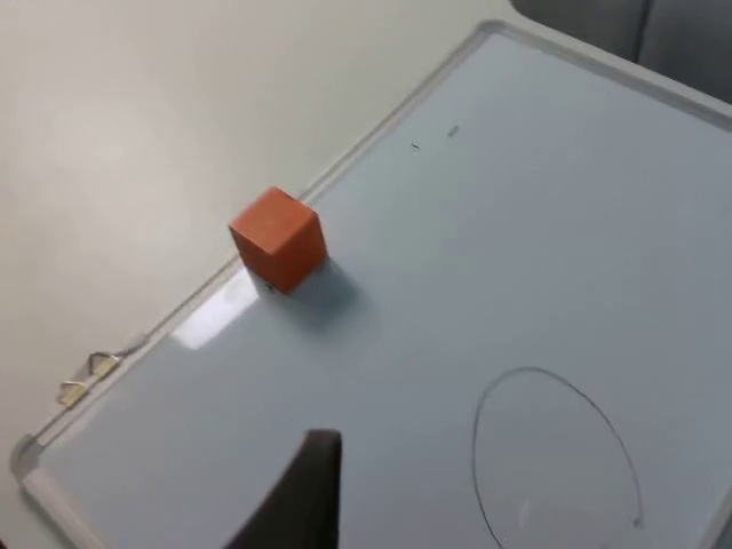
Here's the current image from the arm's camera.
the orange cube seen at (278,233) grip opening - 2.7 in.
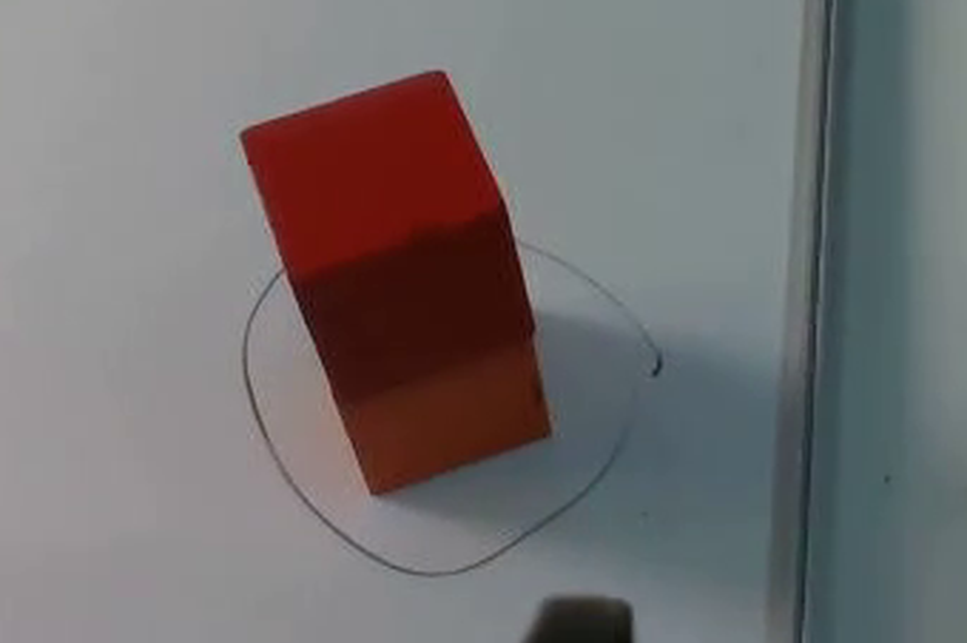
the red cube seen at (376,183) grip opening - 1.9 in.
